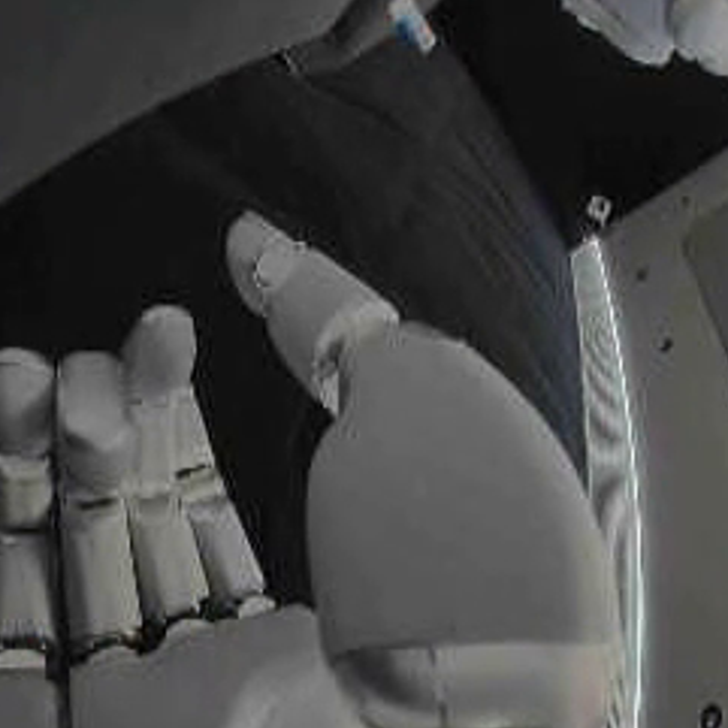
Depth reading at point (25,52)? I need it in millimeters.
155mm
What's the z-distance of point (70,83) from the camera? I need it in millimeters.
217mm
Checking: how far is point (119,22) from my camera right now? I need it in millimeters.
218mm
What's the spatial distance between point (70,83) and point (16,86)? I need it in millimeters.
57mm
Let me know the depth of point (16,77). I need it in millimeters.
161mm
